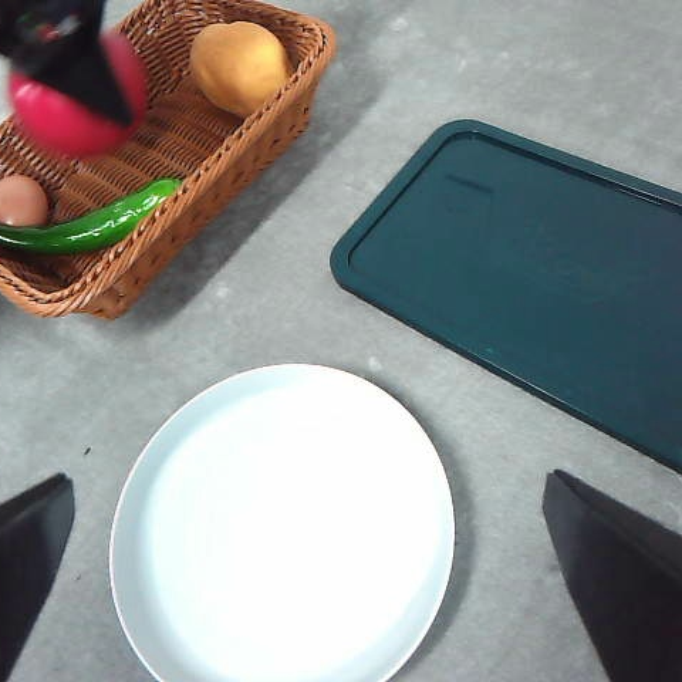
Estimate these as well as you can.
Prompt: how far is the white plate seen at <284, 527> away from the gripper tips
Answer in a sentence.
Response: The distance from the fingertips to the white plate seen at <284, 527> is 0.237 meters.

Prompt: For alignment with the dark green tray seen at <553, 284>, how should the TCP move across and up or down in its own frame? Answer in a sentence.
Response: The in-plane displacement from the gripper axis to the dark green tray seen at <553, 284> amounts to 0.148 meters right and 0.038 meters down.

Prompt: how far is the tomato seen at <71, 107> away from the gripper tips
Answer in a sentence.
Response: The distance from the fingertips to the tomato seen at <71, 107> is 0.339 meters.

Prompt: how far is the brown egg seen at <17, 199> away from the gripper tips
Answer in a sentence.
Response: The distance from the fingertips to the brown egg seen at <17, 199> is 0.428 meters.

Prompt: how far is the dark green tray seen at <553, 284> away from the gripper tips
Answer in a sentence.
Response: The distance from the fingertips to the dark green tray seen at <553, 284> is 0.310 meters.

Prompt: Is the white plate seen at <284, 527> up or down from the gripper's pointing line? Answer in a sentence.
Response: In the gripper's frame, pointing straight at the white plate seen at <284, 527> requires the gripper to move down.

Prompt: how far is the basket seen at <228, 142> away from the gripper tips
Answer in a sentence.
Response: The distance from the fingertips to the basket seen at <228, 142> is 0.348 meters.

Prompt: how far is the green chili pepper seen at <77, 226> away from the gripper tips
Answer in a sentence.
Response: The distance from the fingertips to the green chili pepper seen at <77, 226> is 0.386 meters.

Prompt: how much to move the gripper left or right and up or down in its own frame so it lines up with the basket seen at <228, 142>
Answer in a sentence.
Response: In the gripper's own frame, pointing the fingers straight at the basket seen at <228, 142> calls for a shift of 0.053 meters left and 0.040 meters up.

